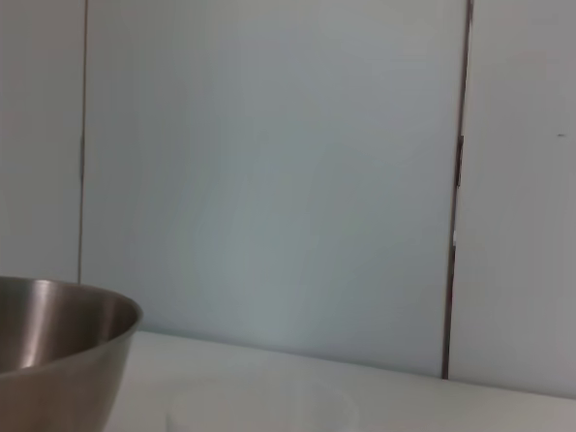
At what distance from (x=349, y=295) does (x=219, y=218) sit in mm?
154

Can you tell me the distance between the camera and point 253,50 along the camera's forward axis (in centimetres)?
57.0

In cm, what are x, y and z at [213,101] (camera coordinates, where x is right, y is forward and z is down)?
(-7.5, 58.9, -11.5)

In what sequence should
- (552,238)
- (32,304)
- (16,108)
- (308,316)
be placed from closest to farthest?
(32,304) → (552,238) → (308,316) → (16,108)

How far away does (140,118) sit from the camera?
0.62m

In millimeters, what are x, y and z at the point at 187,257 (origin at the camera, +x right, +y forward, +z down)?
(-105, 609, 43)

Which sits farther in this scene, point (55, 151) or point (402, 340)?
point (55, 151)

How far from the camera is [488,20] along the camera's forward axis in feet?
1.61

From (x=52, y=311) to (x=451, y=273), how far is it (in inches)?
12.83

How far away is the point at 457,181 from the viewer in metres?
0.51

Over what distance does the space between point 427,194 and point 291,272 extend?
0.489 feet

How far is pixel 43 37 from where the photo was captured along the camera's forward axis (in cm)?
64.9

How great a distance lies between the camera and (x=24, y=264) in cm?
67.4

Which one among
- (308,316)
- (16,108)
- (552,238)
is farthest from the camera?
(16,108)

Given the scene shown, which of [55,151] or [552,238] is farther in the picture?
[55,151]

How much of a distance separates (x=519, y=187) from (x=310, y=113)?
19.6 cm

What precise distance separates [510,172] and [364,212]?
0.13m

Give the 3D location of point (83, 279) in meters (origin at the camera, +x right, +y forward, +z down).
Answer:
(-0.228, 0.658, 0.071)

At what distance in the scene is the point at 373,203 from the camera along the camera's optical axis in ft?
1.76

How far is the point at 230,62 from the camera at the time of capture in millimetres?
579

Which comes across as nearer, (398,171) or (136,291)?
(398,171)

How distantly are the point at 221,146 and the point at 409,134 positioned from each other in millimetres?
187

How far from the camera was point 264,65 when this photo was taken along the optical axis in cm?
56.6
